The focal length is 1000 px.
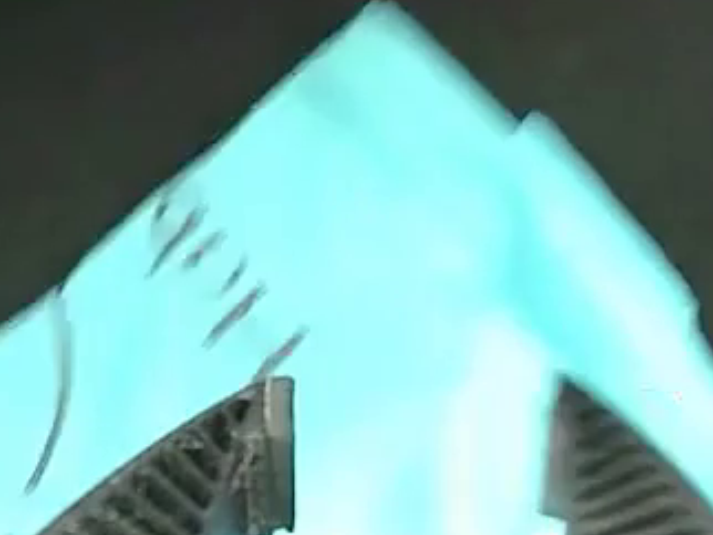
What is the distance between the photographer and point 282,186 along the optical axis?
23.0 cm

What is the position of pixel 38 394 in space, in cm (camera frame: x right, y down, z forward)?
(-7.0, 2.8, 22.4)

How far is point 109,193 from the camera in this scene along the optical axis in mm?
233

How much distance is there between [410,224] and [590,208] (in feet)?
0.132

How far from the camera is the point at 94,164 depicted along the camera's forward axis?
23.4 centimetres

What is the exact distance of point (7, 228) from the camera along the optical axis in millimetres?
231

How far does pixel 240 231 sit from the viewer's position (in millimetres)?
228

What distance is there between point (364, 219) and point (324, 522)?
2.64 inches

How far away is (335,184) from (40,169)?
0.224ft

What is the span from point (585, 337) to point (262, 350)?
2.81 inches

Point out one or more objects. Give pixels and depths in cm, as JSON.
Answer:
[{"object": "teal shirt", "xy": [379, 244], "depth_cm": 22.6}]

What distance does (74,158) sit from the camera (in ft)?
0.768

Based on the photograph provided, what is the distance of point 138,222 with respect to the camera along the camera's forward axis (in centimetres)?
23.0

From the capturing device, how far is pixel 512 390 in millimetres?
219

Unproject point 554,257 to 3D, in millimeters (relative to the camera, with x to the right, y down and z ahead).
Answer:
(44, -2, 223)
